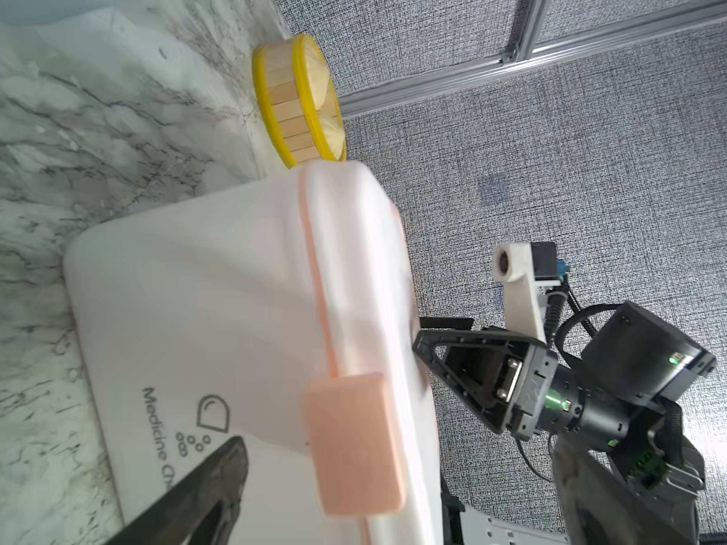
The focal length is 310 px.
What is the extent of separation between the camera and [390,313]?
5.01 inches

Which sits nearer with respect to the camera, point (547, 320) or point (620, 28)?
point (547, 320)

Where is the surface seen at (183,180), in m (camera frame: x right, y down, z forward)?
(-0.133, -0.064, 0.244)

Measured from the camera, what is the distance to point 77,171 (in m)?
0.175

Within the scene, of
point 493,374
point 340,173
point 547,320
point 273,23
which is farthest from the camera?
point 273,23

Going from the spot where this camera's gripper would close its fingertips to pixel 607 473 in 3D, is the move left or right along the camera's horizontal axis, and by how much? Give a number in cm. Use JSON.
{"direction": "right", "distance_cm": 5.2}

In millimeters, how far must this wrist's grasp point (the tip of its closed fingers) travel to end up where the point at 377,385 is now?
19

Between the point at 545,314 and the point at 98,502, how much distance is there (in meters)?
0.299

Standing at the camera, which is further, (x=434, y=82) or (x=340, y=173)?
(x=434, y=82)

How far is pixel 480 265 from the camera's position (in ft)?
2.193

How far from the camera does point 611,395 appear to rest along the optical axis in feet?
0.746

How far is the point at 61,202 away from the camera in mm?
165

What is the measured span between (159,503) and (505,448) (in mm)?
711

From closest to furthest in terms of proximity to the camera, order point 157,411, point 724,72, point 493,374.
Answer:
point 157,411 → point 493,374 → point 724,72

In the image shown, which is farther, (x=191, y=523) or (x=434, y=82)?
(x=434, y=82)

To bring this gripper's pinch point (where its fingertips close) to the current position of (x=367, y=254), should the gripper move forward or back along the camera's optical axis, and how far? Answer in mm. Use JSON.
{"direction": "forward", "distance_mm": 30}

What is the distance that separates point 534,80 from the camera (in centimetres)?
68.9

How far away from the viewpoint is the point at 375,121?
2.536ft

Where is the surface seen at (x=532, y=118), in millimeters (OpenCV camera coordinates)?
(398, -336, 679)

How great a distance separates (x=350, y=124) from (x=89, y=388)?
75.3cm

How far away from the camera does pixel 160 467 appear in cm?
15.4

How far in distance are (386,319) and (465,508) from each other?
0.356 m

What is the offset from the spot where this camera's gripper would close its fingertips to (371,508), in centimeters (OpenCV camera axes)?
(-0.7, 2.4, 1.0)

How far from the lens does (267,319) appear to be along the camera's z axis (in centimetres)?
13.3

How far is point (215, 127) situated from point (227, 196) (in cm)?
19.4

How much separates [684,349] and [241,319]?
0.290 meters

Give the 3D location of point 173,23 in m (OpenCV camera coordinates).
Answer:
(-0.150, -0.187, 0.265)
